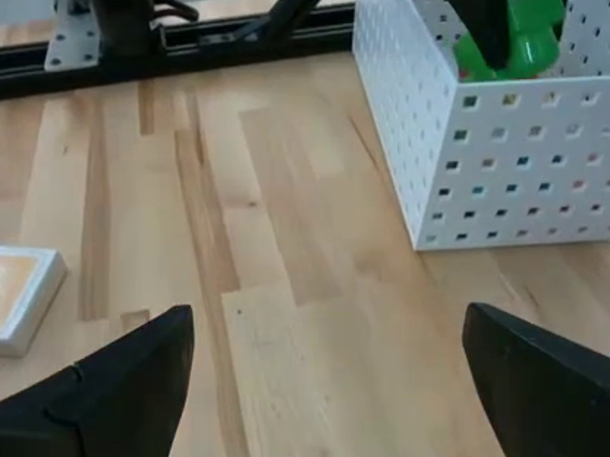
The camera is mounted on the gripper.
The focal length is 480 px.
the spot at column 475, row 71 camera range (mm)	301
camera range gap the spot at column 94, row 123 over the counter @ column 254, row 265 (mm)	110
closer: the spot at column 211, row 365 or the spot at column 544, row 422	spot at column 544, row 422
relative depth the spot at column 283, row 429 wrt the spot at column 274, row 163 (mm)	-146
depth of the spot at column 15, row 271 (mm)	281
